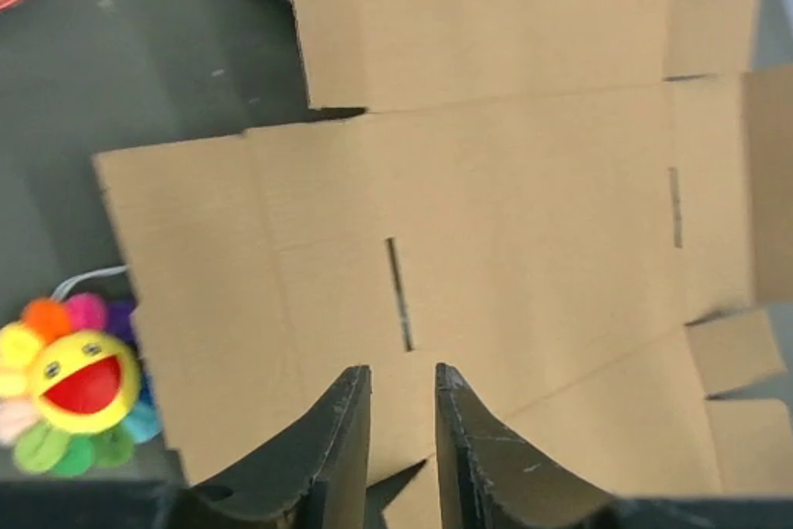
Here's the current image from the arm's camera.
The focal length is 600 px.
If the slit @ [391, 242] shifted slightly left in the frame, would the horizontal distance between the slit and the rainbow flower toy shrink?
Yes.
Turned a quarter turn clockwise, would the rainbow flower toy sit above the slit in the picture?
Yes.
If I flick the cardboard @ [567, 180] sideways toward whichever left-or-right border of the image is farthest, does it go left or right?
Left.
